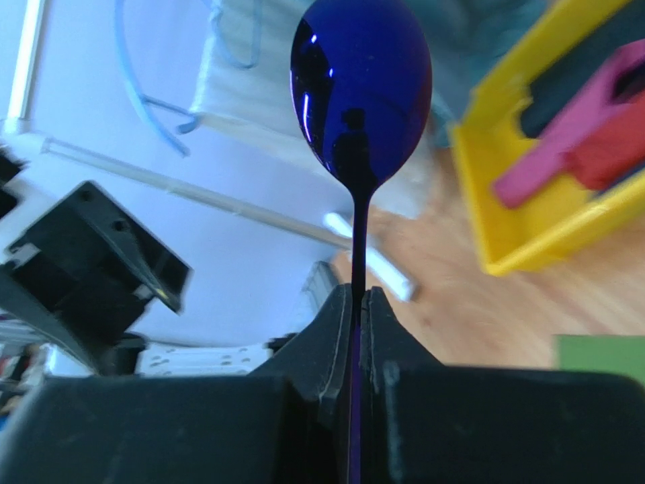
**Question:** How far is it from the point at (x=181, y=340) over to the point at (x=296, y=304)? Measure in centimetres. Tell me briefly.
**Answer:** approx 28.2 cm

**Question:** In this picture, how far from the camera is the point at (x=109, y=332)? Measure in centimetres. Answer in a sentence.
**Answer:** That's 32.6 cm.

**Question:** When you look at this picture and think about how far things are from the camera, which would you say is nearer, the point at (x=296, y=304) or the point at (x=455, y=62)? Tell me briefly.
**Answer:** Closer: the point at (x=455, y=62)

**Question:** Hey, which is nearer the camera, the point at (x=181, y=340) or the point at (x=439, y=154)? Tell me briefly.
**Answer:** The point at (x=439, y=154), by the look of it.

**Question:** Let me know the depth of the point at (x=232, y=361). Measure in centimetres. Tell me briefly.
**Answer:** Around 64.0 cm.

